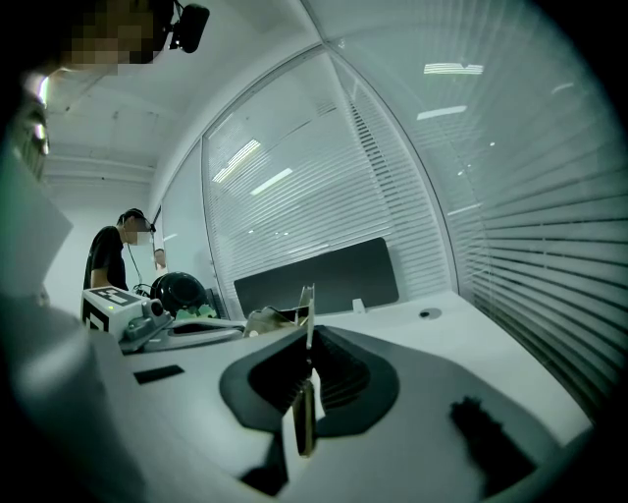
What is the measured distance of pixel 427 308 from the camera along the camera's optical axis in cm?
37.7

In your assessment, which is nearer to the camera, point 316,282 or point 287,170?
point 316,282

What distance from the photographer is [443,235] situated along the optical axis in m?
0.424

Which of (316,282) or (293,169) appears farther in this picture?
(293,169)

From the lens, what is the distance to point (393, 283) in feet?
1.546

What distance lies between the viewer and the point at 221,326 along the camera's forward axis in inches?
5.09

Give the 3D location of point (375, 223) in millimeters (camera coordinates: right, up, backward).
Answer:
(226, 97, -526)

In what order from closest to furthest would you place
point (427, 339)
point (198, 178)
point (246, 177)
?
point (427, 339)
point (246, 177)
point (198, 178)

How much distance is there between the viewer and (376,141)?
0.500 meters

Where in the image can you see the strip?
(311, 321)

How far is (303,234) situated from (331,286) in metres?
0.250

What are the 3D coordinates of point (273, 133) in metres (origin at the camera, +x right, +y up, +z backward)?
(-0.230, 0.647, -0.685)

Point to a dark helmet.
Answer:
(177,290)

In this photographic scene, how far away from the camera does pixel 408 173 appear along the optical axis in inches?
18.33

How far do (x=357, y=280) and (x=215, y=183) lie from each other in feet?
3.650

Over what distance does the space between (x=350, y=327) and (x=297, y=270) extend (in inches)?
11.82

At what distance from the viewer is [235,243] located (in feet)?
2.676

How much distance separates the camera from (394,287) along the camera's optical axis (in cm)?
47.1

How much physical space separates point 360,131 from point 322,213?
40.2cm

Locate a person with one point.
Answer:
(112, 258)
